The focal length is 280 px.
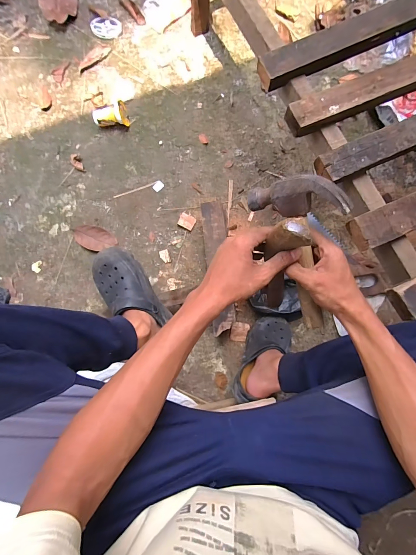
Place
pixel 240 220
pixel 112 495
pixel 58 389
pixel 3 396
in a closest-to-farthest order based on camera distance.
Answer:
pixel 3 396
pixel 58 389
pixel 112 495
pixel 240 220

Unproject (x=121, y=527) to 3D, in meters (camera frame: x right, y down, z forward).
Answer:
(-0.100, 0.291, 0.334)

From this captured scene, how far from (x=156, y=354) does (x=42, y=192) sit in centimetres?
78.6

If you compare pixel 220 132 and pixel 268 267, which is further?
pixel 220 132

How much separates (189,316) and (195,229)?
0.54 metres

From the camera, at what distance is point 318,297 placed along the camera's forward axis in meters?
0.36

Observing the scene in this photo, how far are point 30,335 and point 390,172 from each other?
1.06m

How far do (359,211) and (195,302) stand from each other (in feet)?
1.39

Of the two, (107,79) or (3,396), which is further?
(107,79)

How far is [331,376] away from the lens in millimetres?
506

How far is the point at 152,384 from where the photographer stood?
12.18 inches

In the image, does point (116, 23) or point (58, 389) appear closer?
point (58, 389)

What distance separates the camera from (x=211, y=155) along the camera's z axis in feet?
2.87

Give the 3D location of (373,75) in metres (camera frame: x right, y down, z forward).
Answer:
(0.335, -0.412, 0.558)

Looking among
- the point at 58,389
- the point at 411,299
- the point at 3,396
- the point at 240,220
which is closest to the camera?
the point at 3,396

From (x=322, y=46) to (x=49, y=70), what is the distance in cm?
84.7

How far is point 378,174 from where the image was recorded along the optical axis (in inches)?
35.18

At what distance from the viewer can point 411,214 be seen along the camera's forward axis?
20.15 inches

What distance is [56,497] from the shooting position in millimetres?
250

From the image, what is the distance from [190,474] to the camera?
1.168 feet

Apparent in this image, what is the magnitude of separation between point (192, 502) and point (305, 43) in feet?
2.64

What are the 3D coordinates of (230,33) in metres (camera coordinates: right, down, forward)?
(0.075, -0.812, 0.914)

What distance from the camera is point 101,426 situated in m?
0.28
